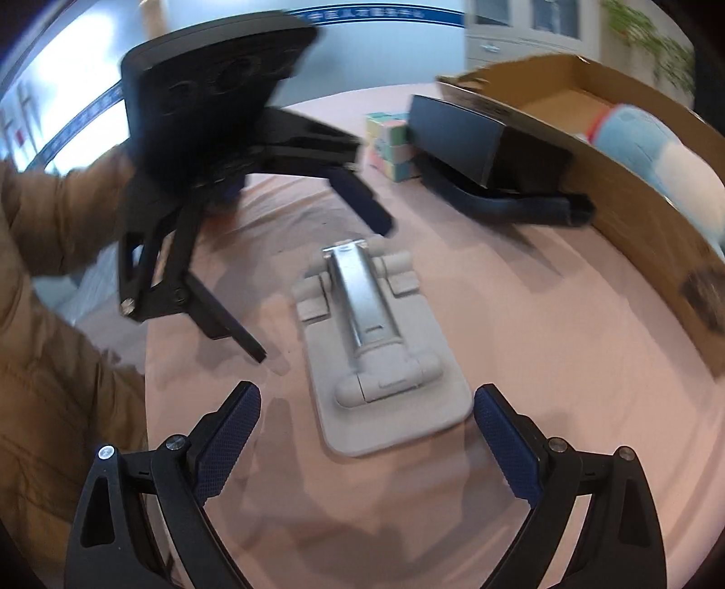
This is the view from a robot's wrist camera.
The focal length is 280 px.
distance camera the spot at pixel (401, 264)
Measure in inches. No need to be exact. 6 inches
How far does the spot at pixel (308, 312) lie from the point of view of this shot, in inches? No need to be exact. 6 inches
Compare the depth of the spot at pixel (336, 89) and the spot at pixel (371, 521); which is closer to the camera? The spot at pixel (371, 521)
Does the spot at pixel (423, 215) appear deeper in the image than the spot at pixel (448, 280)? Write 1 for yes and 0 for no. 1
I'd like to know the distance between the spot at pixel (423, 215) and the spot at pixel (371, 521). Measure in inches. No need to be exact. 7 inches
